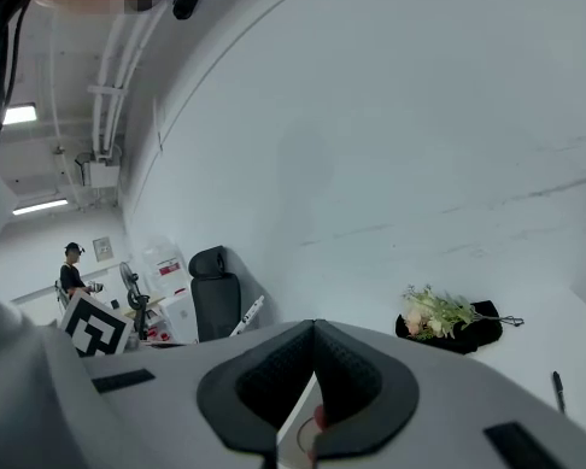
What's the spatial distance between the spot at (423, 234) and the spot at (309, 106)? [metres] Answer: Close to 0.557 metres.
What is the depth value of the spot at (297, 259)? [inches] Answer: The camera is 28.4 inches from the spot at (297, 259).
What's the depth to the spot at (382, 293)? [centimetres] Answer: Close to 53.8 centimetres.
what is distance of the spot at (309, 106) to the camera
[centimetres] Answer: It's 55.0 centimetres away.
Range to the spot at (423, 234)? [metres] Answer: That's 0.432 metres.
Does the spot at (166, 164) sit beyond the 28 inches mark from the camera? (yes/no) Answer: yes
